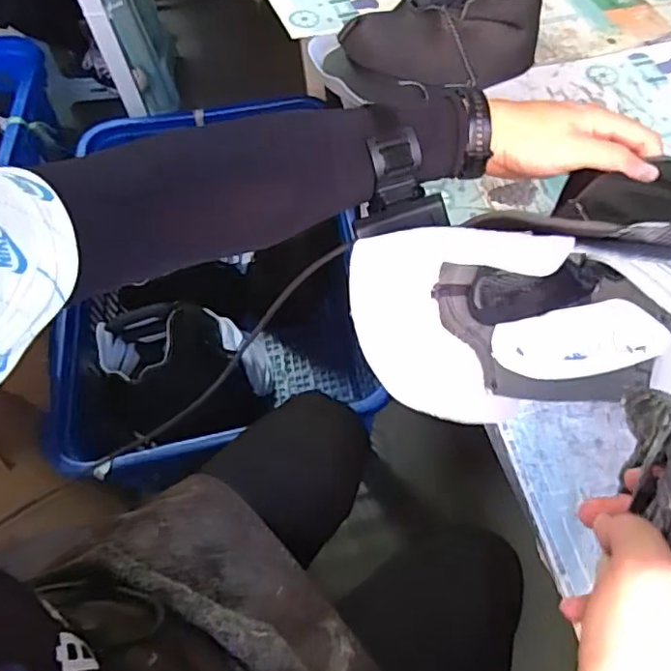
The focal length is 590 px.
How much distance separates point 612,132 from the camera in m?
0.399

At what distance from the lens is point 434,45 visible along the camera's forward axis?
62.3 centimetres

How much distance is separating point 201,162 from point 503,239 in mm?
194

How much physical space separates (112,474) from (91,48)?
112.5 centimetres

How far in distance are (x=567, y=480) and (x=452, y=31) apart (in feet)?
1.550

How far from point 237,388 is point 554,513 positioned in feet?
2.682

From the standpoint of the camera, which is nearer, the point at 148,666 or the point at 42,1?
the point at 148,666

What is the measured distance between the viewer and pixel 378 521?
3.890 ft

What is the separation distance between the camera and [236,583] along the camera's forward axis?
2.069 feet

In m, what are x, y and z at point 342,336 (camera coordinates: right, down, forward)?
(0.026, -0.007, 1.353)

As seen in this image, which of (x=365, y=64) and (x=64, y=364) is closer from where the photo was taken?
(x=365, y=64)

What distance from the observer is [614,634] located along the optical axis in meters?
0.229

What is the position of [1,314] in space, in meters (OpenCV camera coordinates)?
(-0.166, -0.014, 0.324)

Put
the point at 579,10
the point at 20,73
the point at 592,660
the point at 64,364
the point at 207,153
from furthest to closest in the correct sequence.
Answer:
the point at 20,73, the point at 64,364, the point at 579,10, the point at 207,153, the point at 592,660

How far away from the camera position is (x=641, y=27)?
709mm

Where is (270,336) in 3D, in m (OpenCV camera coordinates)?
(-0.135, -0.008, 1.364)

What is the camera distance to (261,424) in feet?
2.644

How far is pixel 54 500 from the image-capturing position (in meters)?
0.911

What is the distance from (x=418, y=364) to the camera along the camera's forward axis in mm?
417

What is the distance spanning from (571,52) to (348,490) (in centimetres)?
63.0

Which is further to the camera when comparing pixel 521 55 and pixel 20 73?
pixel 20 73

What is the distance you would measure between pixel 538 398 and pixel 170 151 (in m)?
0.317

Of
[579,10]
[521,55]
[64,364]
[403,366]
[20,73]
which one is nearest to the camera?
[403,366]
